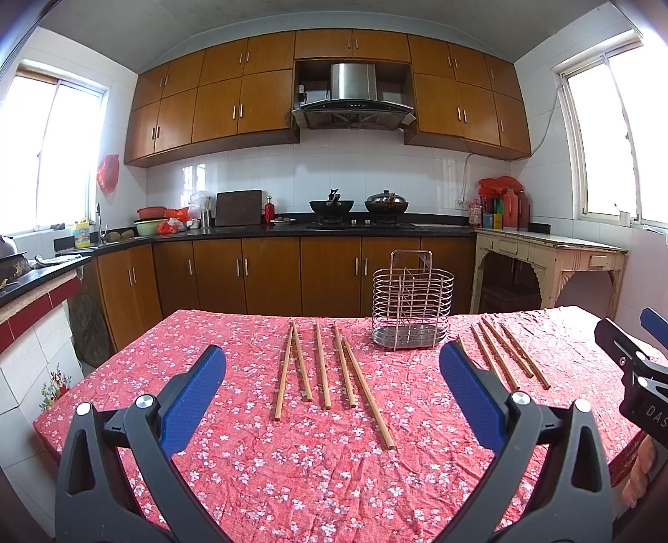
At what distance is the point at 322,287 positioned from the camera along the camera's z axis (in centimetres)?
161.5

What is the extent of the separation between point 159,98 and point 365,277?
7.610 ft

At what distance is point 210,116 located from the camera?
1.544 metres

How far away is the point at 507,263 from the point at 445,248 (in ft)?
1.751

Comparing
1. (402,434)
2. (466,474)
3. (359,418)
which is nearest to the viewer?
(466,474)

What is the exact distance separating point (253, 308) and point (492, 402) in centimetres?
170.1

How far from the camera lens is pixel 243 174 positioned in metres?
2.005

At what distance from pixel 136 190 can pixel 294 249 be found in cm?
182.8

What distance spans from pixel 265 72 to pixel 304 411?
82.96 inches

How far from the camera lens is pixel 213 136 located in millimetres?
1584

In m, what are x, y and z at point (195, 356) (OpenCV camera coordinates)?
(-0.241, 0.150, 0.388)

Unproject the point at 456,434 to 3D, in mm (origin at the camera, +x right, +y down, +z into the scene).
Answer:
(142, 187, 228)

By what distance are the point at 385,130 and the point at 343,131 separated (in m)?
0.353

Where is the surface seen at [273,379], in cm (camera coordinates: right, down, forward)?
(-8.8, 15.9, 34.9)

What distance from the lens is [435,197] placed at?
6.623 feet

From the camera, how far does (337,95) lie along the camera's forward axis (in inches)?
62.09

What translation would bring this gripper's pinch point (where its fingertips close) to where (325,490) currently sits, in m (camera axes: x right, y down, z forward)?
(-0.007, 0.165, 0.042)

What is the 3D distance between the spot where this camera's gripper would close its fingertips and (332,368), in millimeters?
280

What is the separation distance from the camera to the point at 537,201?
1.616 metres

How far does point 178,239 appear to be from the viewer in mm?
1547

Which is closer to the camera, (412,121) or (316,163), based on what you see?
(412,121)

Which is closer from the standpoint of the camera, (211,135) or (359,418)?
(359,418)

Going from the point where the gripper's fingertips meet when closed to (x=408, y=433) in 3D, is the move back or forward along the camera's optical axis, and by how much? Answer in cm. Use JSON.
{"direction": "forward", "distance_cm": 11.2}

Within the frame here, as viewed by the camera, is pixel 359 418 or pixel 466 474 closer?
pixel 466 474

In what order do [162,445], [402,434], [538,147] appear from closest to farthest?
[162,445]
[402,434]
[538,147]

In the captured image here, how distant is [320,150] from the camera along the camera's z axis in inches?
77.04

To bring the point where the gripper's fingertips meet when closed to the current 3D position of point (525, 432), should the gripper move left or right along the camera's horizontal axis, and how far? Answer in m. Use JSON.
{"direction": "right", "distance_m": 0.056}
